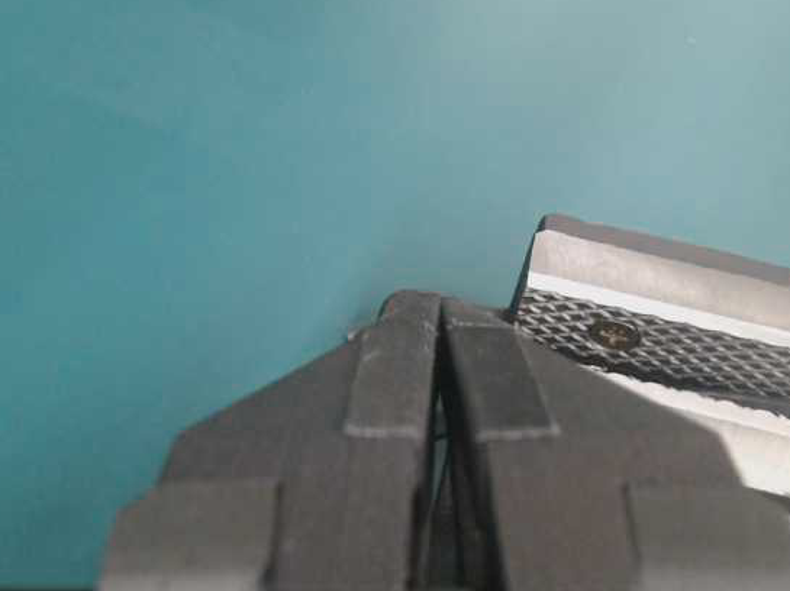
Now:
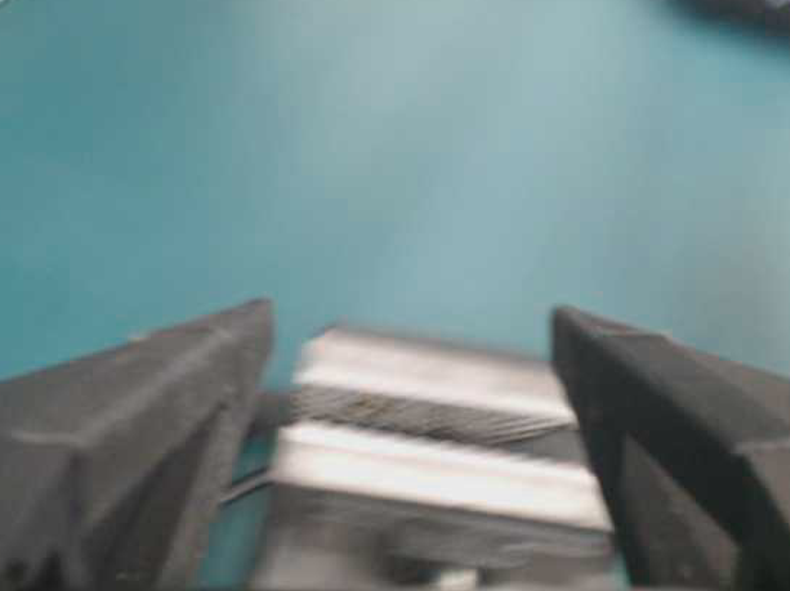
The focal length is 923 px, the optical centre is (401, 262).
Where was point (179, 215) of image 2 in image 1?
[338, 74]
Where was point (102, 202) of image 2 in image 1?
[241, 50]
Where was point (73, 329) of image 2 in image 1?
[199, 210]
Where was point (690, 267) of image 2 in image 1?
out of view
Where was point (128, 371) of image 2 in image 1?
on the gripper
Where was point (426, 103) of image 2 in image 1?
out of view
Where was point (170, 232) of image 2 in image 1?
[326, 95]
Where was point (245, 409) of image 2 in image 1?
on the gripper
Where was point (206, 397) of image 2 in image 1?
on the gripper
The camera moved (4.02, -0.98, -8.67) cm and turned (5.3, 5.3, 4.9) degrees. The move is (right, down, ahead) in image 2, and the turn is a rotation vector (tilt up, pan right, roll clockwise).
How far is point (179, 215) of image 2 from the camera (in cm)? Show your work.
In image 1: (338, 74)
Lens distortion: small
Without the rotation = (338, 74) rotated by (-5.3, -5.3, -4.9) degrees = (241, 170)
Shift in x = 241 - 179 = 62 px
Pixels from centre = 241 - 401 = -160 px
Depth = (focal length × move right - pixels from centre × move ahead) / shift = (923 × 4.02 - (-160) × (-8.67)) / 62 = (3710.46 - 1387.2) / 62 = 2323.26 / 62 = 37.5 cm
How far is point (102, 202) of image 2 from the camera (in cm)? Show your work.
In image 1: (241, 50)
Lens distortion: small
Without the rotation = (241, 50) rotated by (-5.3, -5.3, -4.9) degrees = (141, 153)
Shift in y = 153 - 202 = -49 px
Pixels from centre = 153 - 262 = -109 px
Depth = (focal length × move down - pixels from centre × move ahead) / shift = (923 × (-0.98) - (-109) × (-8.67)) / (-49) = (-904.54 - 945.03) / (-49) = -1849.57 / (-49) = 37.7 cm
